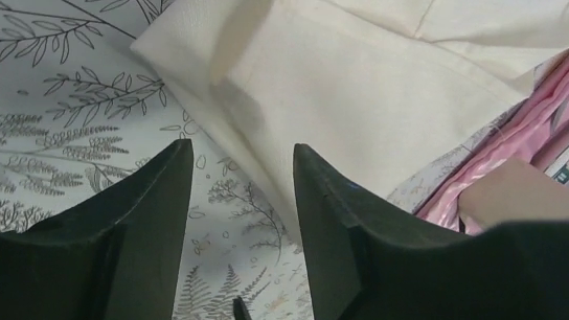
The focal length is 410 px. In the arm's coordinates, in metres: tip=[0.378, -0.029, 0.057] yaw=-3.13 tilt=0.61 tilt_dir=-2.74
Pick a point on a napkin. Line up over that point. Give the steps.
Napkin: pixel (384, 17)
Spot straight below the gripper: (203, 109)
Gap right in the picture ≈ 0.093 m
Gap up in the picture ≈ 0.020 m
Picture right, in the arm's axes = (cos(yaw), sin(yaw)) = (cos(-3.13), sin(-3.13)) = (-1.000, -0.012)
Picture up, in the arm's axes = (-sin(yaw), cos(yaw)) = (0.012, -1.000)
Move = gap right × picture right + gap up × picture up = 0.093 × (-1.000, -0.012) + 0.020 × (0.012, -1.000) = (-0.093, -0.021) m
Goal = tip + move = (0.378, -0.029) + (-0.093, -0.021) = (0.285, -0.050) m
Length of the move = √((-0.093)² + (-0.021)²) = 0.095 m
Already lined up (within 0.02 m)? 0.095 ≥ 0.02, so no
